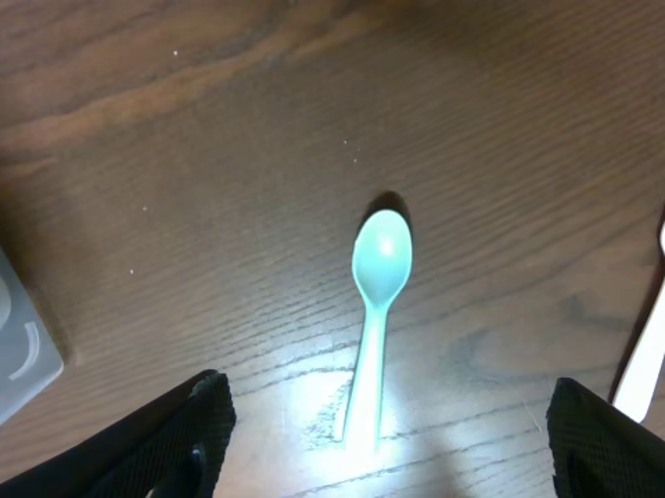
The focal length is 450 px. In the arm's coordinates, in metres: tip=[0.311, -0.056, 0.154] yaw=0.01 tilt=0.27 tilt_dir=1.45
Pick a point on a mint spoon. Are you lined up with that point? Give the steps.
Mint spoon: at (377, 299)
Spot straight below the gripper: (375, 265)
Gap right in the image ≈ 0.001 m
Gap up in the image ≈ -0.019 m
Image right, in the arm's axes = (cos(yaw), sin(yaw)) = (cos(0.01), sin(0.01)) = (1.000, 0.010)
Image up, in the arm's axes = (-sin(yaw), cos(yaw)) = (-0.010, 1.000)
Move = gap right × image right + gap up × image up = 0.001 × (1.000, 0.010) + (-0.019) × (-0.010, 1.000) = (0.001, -0.019) m
Target = tip + move = (0.311, -0.056) + (0.001, -0.019) = (0.312, -0.075) m
Distance to move = √(0.001² + (-0.019)²) = 0.019 m
Lined up (within 0.02 m)? 0.019 < 0.02, so yes
